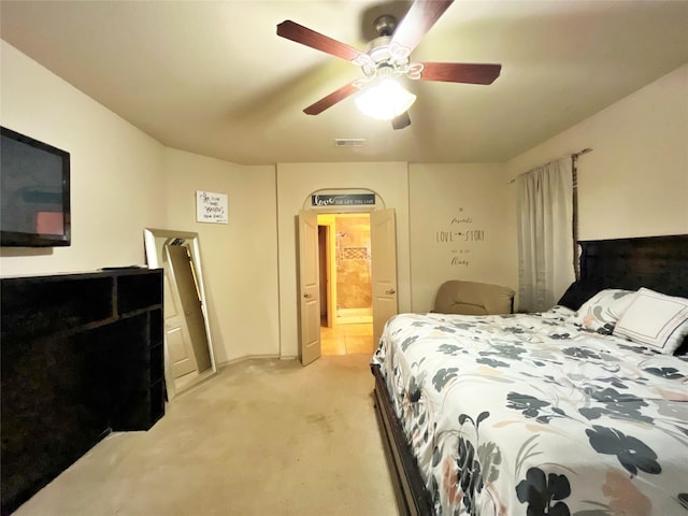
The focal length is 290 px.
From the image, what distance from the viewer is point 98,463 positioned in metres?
1.87

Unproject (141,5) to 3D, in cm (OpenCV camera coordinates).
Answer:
(-96, -119, 136)

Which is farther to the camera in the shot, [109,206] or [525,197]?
[525,197]

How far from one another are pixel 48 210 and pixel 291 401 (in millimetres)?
2246

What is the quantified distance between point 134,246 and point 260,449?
6.80 ft

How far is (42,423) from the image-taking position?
1.73 m

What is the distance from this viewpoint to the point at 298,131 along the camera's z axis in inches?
108

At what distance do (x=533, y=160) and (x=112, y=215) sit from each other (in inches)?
169

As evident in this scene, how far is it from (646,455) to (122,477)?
2.50 metres

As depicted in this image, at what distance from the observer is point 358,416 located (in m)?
2.39

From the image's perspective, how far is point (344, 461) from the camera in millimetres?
1874

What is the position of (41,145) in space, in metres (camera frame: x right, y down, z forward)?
(-1.74, -0.65, 1.66)

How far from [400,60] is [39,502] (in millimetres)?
3016

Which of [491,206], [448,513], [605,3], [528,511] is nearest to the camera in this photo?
[528,511]

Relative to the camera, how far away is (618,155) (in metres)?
2.33

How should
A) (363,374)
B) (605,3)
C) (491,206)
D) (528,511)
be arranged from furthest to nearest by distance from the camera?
(491,206) > (363,374) > (605,3) > (528,511)

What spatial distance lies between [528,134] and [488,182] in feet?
3.26

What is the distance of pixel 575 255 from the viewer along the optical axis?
108 inches

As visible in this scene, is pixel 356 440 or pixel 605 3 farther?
pixel 356 440

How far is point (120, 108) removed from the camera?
231 cm

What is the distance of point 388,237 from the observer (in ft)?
12.0

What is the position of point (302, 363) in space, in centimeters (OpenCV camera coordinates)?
(-51, 130, 353)
